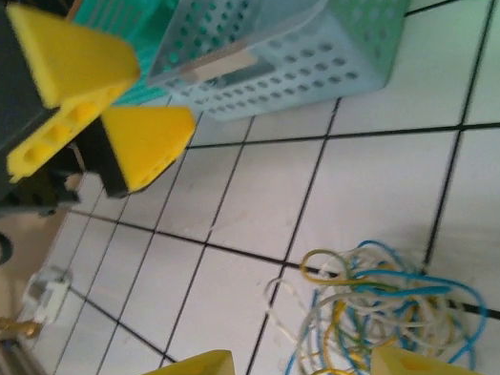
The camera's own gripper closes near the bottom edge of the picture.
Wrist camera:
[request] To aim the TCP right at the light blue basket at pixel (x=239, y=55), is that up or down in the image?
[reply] up
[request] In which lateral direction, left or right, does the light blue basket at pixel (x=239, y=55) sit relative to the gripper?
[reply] left
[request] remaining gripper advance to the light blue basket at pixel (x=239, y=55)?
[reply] 19.7cm
